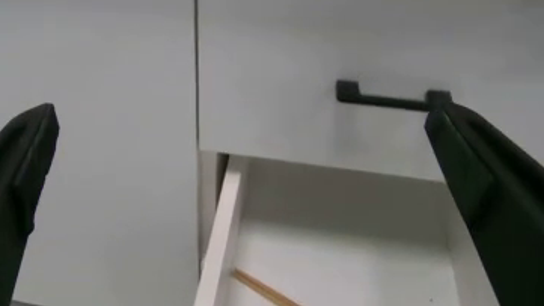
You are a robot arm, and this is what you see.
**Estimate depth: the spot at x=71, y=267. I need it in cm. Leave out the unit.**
71.5

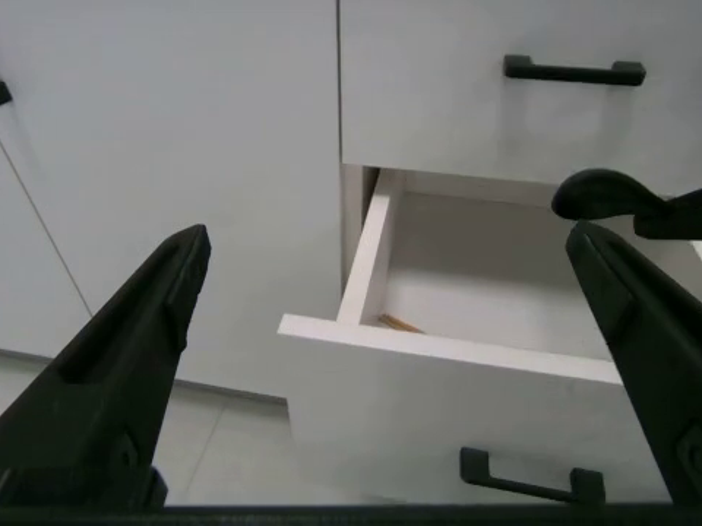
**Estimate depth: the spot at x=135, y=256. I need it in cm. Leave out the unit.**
59.7

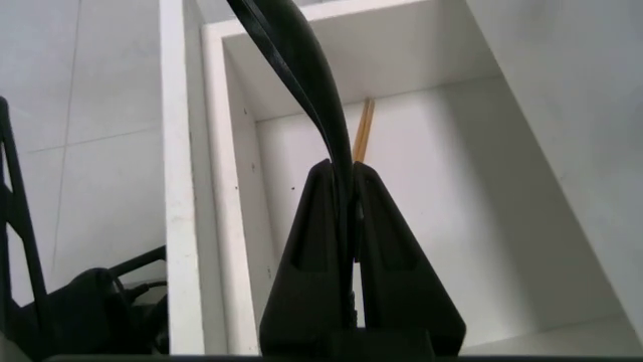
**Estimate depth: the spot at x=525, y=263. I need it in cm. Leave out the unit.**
30.9

